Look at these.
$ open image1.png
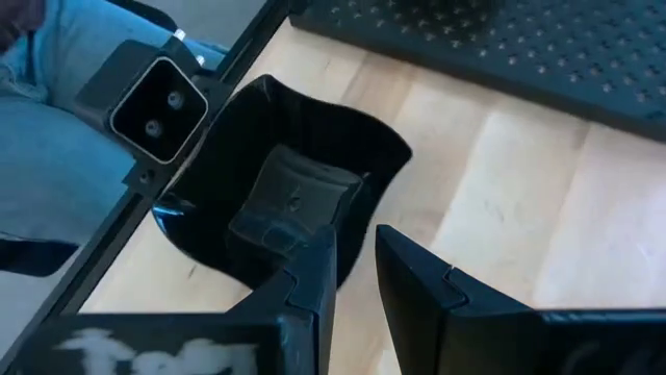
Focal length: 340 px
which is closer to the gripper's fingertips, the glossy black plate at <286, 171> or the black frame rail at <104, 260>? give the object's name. glossy black plate
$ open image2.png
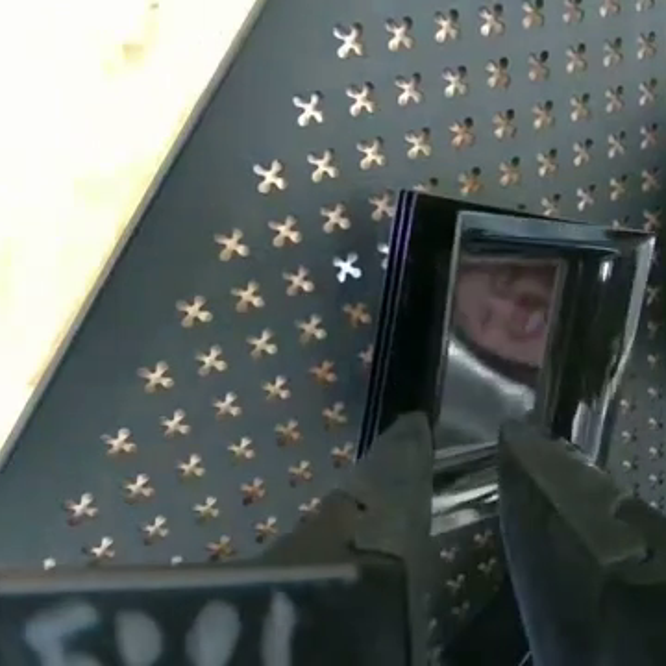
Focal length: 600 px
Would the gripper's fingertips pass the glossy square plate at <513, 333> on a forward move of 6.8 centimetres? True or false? true
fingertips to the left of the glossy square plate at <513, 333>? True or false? true
